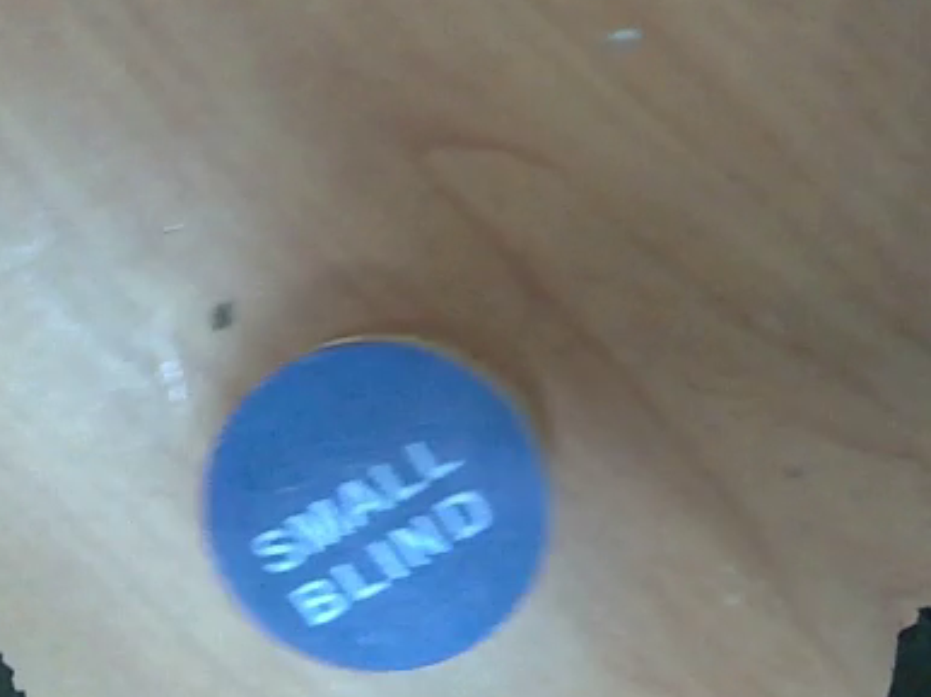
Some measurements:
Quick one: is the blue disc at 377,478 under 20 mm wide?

no

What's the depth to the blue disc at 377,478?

5.0 in

